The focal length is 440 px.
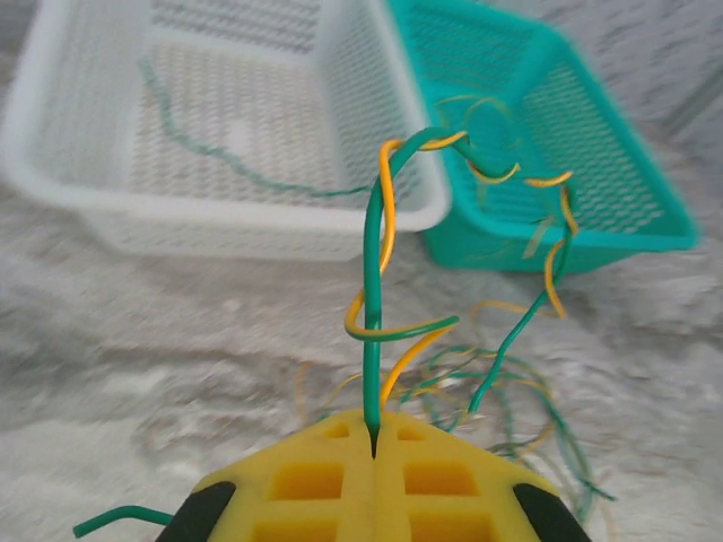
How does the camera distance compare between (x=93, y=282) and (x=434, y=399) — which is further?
(x=434, y=399)

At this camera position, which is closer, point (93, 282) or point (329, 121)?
point (93, 282)

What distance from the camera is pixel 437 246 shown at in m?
0.393

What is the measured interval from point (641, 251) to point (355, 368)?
0.855 ft

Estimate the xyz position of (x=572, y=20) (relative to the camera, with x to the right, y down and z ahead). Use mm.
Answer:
(279, -341, 596)

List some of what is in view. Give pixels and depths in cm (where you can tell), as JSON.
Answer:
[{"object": "yellow strand", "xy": [386, 203]}, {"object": "cables", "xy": [491, 377]}, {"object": "green strand", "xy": [372, 293]}, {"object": "teal basket", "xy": [632, 220], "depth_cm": 45.1}, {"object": "white basket", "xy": [227, 239], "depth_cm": 30.2}]

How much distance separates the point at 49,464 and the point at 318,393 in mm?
160

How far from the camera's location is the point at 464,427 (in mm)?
338

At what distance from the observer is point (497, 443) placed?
33.9cm

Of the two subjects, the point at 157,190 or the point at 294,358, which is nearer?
the point at 294,358

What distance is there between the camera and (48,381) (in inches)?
10.42

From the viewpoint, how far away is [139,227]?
268 mm

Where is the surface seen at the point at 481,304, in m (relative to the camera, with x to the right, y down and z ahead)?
(0.106, 0.030, 0.411)

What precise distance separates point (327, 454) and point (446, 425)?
283 millimetres

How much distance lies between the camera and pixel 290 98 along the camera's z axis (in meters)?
0.470

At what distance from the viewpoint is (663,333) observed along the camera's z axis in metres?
0.472

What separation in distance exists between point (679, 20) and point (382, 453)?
81.8 centimetres

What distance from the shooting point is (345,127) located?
444 mm
